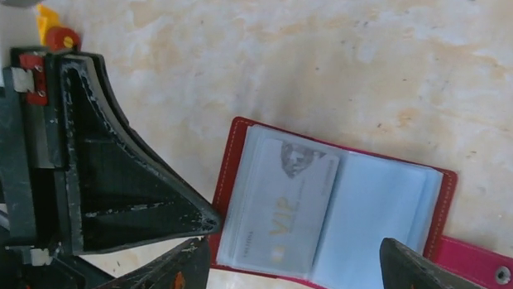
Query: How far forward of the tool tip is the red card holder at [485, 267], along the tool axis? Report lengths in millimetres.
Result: about 25 millimeters
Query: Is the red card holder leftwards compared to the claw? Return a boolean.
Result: false
